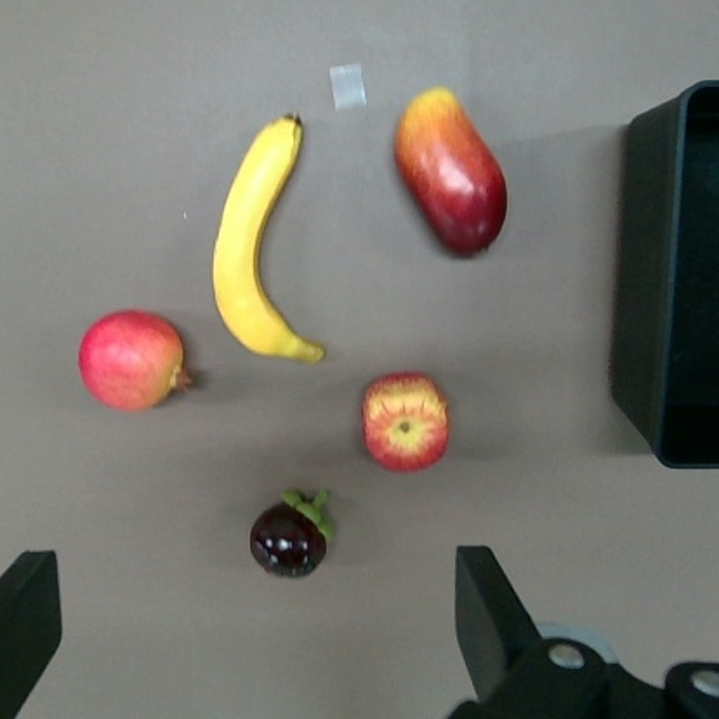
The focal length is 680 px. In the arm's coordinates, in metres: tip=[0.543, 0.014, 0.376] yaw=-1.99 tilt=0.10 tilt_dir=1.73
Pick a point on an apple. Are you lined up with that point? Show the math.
Apple: at (405, 415)
Spot straight below the gripper: (332, 318)
Gap right in the picture ≈ 0.055 m
Gap up in the picture ≈ -0.062 m
Picture right, in the arm's axes = (cos(yaw), sin(yaw)) = (cos(-1.99), sin(-1.99)) = (-0.407, -0.913)
Picture up, in the arm's axes = (-sin(yaw), cos(yaw)) = (0.913, -0.407)
Move = gap right × picture right + gap up × picture up = 0.055 × (-0.407, -0.913) + (-0.062) × (0.913, -0.407) = (-0.079, -0.025) m
New position = tip + move = (0.543, 0.014) + (-0.079, -0.025) = (0.464, -0.011) m
Length of the move = √((-0.079)² + (-0.025)²) = 0.083 m
Lined up (within 0.02 m)? 0.083 ≥ 0.02, so no
